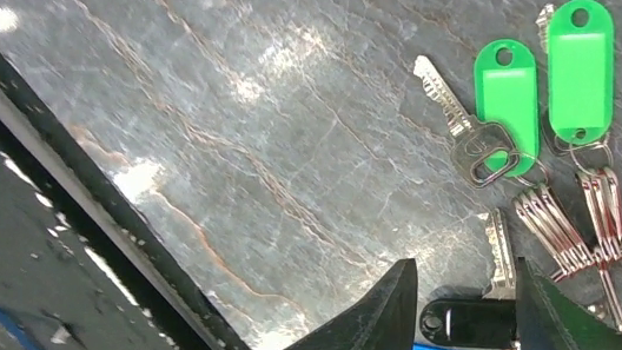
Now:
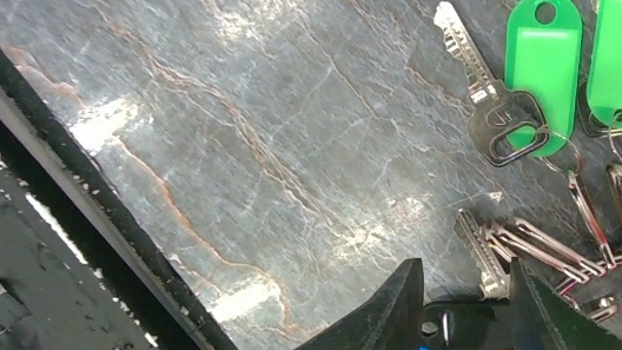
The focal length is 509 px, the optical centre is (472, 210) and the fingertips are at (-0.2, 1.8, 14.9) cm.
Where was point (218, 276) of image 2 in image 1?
[250, 307]
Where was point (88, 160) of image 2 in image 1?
[137, 215]
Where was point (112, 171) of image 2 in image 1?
[157, 222]
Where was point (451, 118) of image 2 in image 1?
[439, 153]
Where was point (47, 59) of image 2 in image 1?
[102, 133]
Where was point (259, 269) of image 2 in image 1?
[285, 297]
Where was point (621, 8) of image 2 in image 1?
[566, 46]
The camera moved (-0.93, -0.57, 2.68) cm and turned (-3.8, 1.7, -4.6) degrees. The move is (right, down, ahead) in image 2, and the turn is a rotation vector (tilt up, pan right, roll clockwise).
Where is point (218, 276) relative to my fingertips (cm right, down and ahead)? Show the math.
In image 1: (250, 307)
Lens distortion: small
With the camera's turn undone = (250, 307) rotated by (3.8, -1.7, 4.6) degrees = (228, 255)
Shift in y = 255 - 276 = -21 px
Pixels from centre = 255 - 210 = 45 px
Depth = (focal length * move down - pixels from centre * move ahead) / shift = (509 * (-0.57) - 45 * 2.68) / (-21) = (-290.13 - 120.6) / (-21) = -410.73 / (-21) = 19.6 cm
Right of the camera = (x - centre x) * depth / focal length = (218 - 472) * 19.6 / 509 = -9.8 cm
Down from the camera = (y - centre y) * depth / focal length = (276 - 210) * 19.6 / 509 = 2.5 cm
Offset = (right, down, depth) - fingertips = (-9.8, 2.5, 19.6) - (-0.2, 1.8, 14.9) = (-9.6, 0.7, 4.7) cm
Between the fingers? no
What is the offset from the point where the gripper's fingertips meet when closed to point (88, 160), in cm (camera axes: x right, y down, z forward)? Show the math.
In image 1: (137, 215)
Lens distortion: small
With the camera's turn undone = (137, 215) rotated by (3.8, -1.7, 4.6) degrees = (116, 153)
Shift in x = 116 - 88 = 28 px
Pixels from centre = 116 - 472 = -356 px
Depth = (focal length * move right - pixels from centre * move ahead) / shift = (509 * (-0.93) - (-356) * 2.68) / 28 = (-473.37 - (-954.08)) / 28 = 480.71 / 28 = 17.2 cm
Right of the camera = (x - centre x) * depth / focal length = (88 - 472) * 17.2 / 509 = -13.0 cm
Down from the camera = (y - centre y) * depth / focal length = (160 - 210) * 17.2 / 509 = -1.7 cm
Offset = (right, down, depth) - fingertips = (-13.0, -1.7, 17.2) - (-0.2, 1.8, 14.9) = (-12.8, -3.5, 2.3) cm
Between the fingers? no
